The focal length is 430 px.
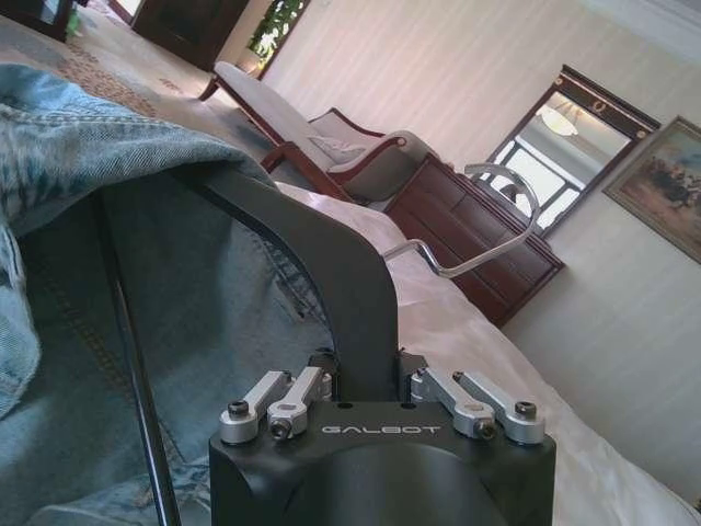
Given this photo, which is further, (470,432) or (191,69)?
(191,69)

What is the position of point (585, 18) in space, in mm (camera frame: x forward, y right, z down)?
(2970, 1684, -1732)

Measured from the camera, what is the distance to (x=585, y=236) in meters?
2.979

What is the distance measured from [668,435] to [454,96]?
282.4 centimetres

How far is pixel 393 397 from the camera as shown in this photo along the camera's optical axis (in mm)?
179

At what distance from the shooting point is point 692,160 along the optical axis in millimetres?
2676

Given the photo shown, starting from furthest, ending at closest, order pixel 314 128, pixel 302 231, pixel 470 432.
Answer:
pixel 314 128 > pixel 302 231 > pixel 470 432

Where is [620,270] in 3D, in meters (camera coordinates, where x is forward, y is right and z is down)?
(2.879, 1.868, 0.034)

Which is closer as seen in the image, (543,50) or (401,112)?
(543,50)

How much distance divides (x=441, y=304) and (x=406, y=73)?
3009 millimetres

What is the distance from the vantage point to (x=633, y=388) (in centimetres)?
284.0

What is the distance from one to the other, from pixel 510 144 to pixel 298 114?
6.114 ft

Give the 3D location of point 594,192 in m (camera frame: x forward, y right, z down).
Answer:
(2.944, 1.725, -0.505)

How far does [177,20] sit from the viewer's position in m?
4.220

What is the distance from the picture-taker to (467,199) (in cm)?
287.6

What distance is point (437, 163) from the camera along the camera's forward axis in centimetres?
296.8

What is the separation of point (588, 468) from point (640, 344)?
234.0 cm

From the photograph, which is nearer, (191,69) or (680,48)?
(680,48)

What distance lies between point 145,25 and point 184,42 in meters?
0.424

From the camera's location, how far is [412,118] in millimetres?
3581

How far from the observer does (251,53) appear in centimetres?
535.7

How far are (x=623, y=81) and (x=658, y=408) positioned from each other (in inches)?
86.18

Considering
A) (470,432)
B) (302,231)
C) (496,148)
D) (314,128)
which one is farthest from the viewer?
(314,128)
